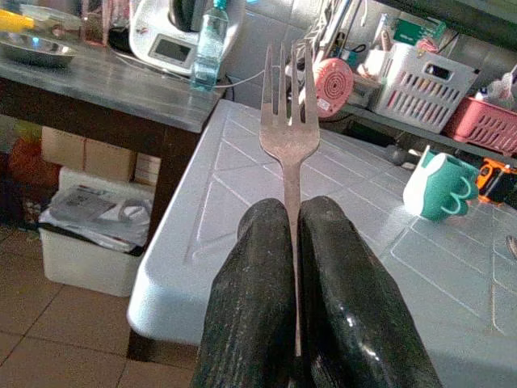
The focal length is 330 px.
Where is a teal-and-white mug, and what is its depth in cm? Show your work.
Position in the image: (439, 186)
Edge pixels: (427, 219), (457, 159)
Size in pixels = sqrt((457 - 427)**2 + (219 - 159)**2) = 67 px
Real size ~ 10.0 cm
Distance = focal length * real size / size in pixels = 330 * 10.0 / 67 = 49.3 cm
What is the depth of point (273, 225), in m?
0.079
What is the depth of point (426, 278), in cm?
33.5
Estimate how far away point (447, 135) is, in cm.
100.8
